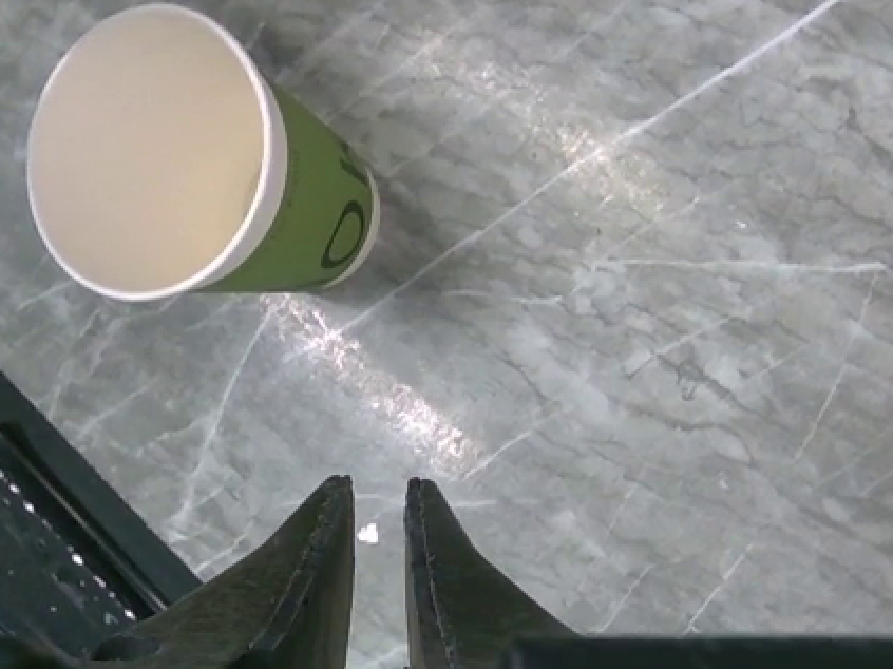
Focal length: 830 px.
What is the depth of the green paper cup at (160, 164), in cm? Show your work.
Physical span ≈ 10.1 cm
Opposite edges: (58, 68), (293, 290)
Span in pixels = √((293 - 58)² + (290 - 68)²) = 323 px
Distance from the camera = focal length · physical span / span in pixels = 830 · 10.1 / 323 = 26.0 cm
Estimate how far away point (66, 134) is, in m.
0.262
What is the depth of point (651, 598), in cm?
29.7
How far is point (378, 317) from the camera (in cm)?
33.5
